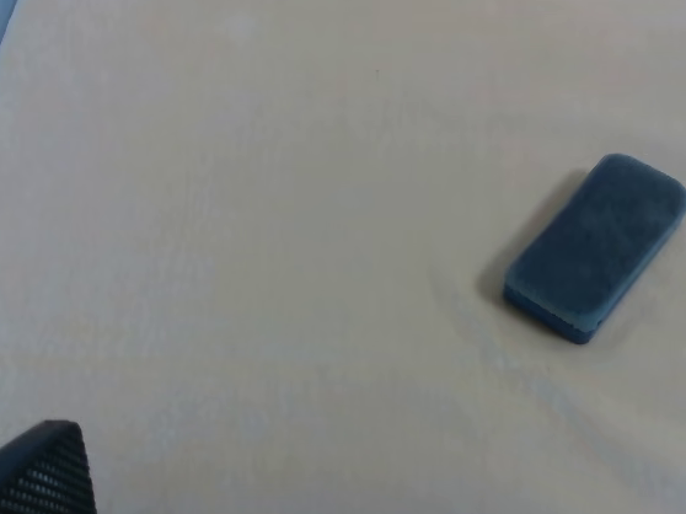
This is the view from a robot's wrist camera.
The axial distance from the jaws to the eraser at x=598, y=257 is 0.26 meters.
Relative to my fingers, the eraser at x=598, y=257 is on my right.
